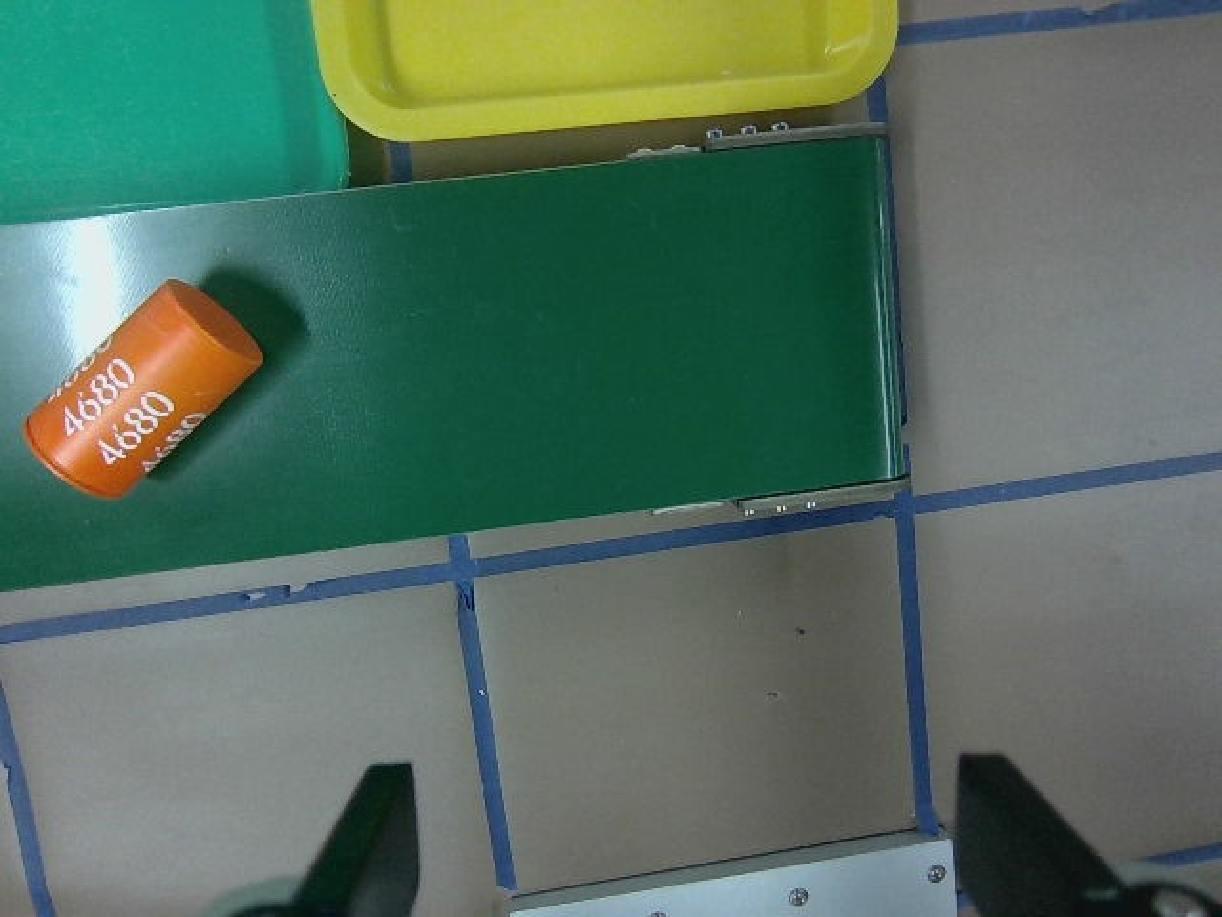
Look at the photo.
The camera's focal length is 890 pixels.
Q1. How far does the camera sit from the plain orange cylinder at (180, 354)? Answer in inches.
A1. It's 13.4 in away.

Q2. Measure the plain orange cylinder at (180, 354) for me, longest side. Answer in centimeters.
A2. Around 9.0 cm long.

